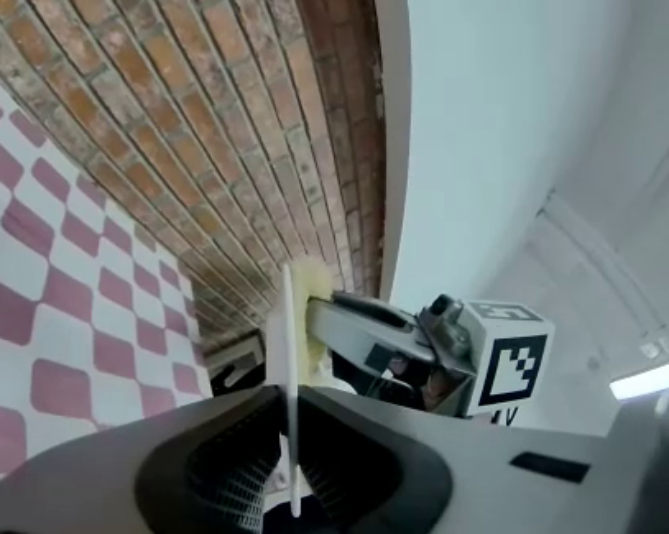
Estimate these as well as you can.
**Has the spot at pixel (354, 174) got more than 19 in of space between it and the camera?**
Yes

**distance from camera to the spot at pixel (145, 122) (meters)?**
Approximately 0.348 m

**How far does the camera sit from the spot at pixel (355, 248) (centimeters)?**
Approximately 106.0 cm

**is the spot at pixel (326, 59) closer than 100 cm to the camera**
Yes

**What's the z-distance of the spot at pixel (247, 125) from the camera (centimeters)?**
Approximately 47.2 cm

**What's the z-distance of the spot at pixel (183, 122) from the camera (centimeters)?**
Approximately 39.1 cm

